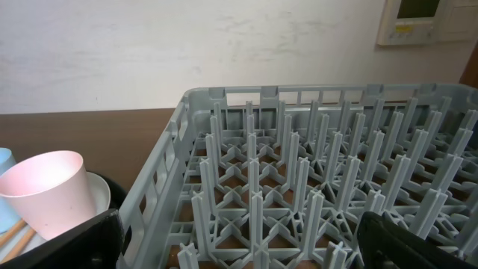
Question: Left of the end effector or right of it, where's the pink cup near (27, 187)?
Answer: Left.

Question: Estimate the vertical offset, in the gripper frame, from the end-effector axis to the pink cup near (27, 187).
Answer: 0.096 meters down.

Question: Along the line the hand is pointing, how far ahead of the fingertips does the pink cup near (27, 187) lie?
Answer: 0.148 meters.

